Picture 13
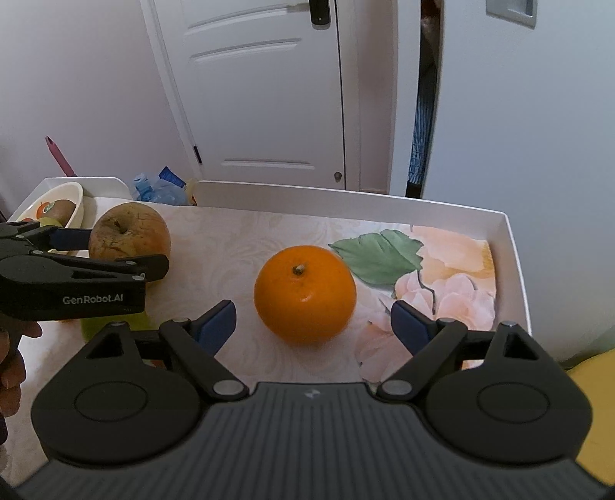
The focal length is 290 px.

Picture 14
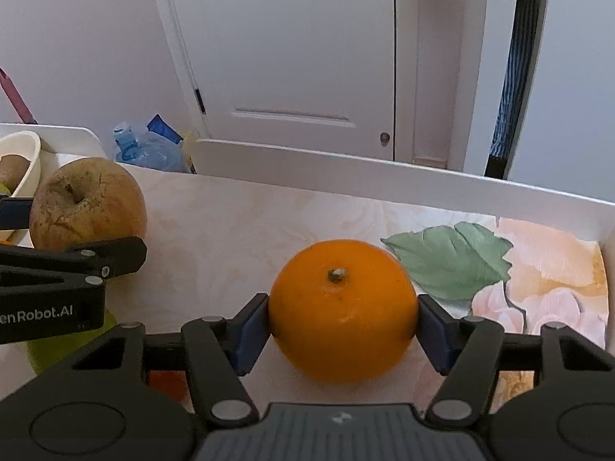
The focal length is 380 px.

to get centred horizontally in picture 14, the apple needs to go right.
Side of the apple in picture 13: left.
